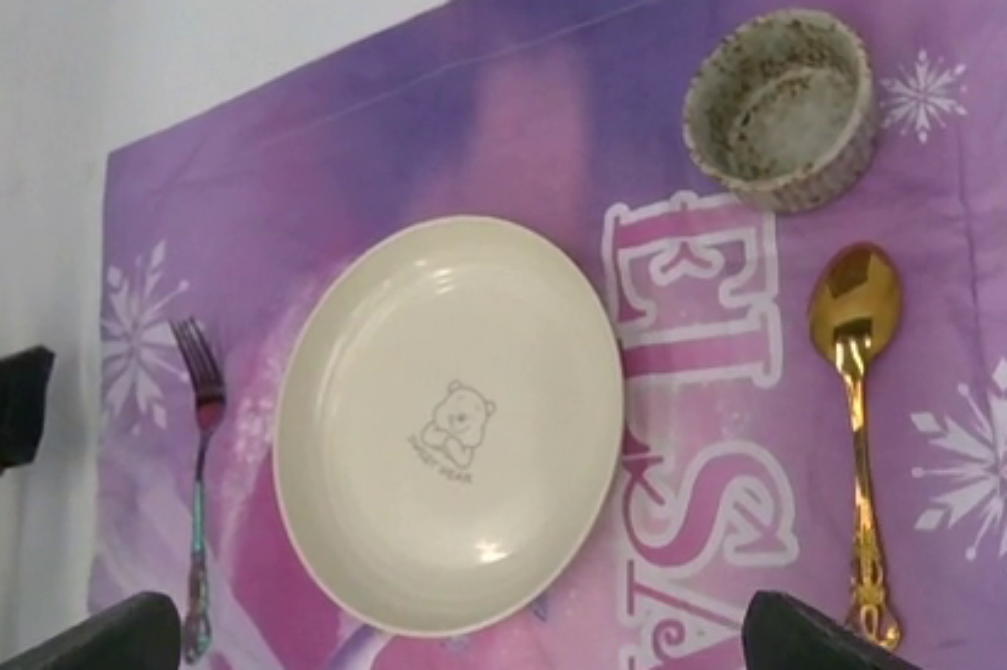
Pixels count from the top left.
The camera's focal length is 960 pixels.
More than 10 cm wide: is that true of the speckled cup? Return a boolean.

False

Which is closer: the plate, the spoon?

The spoon.

